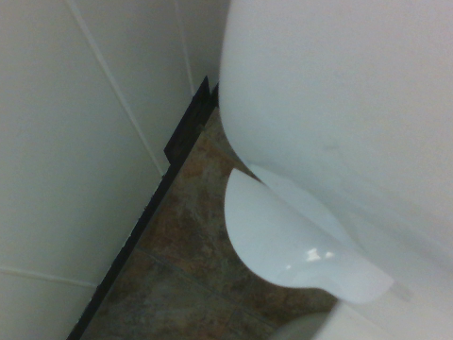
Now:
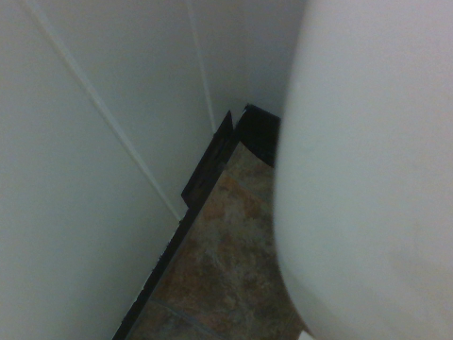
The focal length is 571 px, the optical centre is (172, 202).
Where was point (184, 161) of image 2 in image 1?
[166, 118]
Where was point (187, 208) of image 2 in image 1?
[169, 164]
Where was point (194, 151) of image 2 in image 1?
[175, 110]
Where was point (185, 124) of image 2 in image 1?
[167, 84]
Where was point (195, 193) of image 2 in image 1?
[176, 151]
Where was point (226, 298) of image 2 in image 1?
[204, 248]
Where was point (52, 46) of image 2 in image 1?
[66, 11]
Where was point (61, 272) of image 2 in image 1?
[65, 204]
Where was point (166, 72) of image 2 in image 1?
[152, 37]
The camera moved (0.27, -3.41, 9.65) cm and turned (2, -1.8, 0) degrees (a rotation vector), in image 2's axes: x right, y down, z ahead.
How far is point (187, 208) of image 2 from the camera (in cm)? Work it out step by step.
In image 1: (169, 164)
Lens distortion: small
Without the rotation = (169, 164) rotated by (-2, 1.8, 0) degrees = (187, 184)
Shift in y = 184 - 208 = -24 px
Pixels from centre = 184 - 202 = -18 px
Depth = (focal length * move down - pixels from centre * move ahead) / shift = (571 * (-3.41) - (-18) * 9.65) / (-24) = (-1947.11 - (-173.7)) / (-24) = -1773.41 / (-24) = 73.9 cm
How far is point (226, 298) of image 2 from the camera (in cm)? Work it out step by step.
In image 1: (204, 248)
Lens distortion: small
Without the rotation = (204, 248) rotated by (-2, 1.8, 0) degrees = (222, 268)
Shift in y = 268 - 298 = -30 px
Pixels from centre = 268 - 202 = 66 px
Depth = (focal length * move down - pixels from centre * move ahead) / shift = (571 * (-3.41) - 66 * 9.65) / (-30) = (-1947.11 - 636.9) / (-30) = -2584.01 / (-30) = 86.1 cm
